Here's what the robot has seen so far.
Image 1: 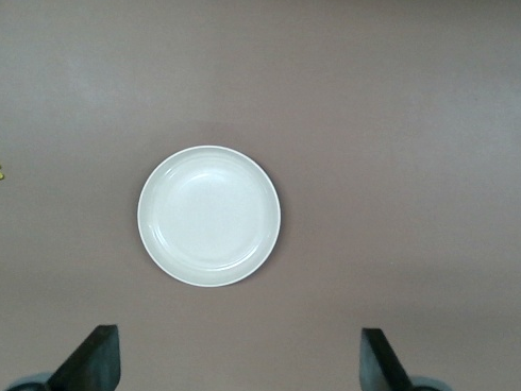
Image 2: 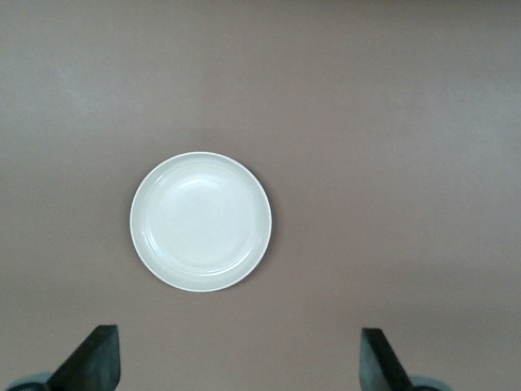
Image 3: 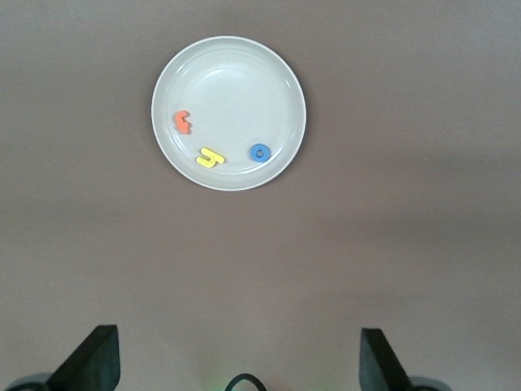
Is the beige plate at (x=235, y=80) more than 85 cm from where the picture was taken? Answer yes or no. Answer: No.
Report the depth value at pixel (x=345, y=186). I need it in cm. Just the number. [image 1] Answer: 59.3
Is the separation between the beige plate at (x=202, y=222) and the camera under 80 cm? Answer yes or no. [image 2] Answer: Yes.
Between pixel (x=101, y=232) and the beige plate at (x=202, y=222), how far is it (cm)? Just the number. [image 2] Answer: 15.1
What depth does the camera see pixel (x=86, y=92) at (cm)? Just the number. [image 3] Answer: 55.1
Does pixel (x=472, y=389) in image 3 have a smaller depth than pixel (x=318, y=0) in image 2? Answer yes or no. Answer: No.
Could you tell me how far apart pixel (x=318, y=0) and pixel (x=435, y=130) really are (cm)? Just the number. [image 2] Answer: 25.2
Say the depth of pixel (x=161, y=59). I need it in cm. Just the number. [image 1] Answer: 58.2
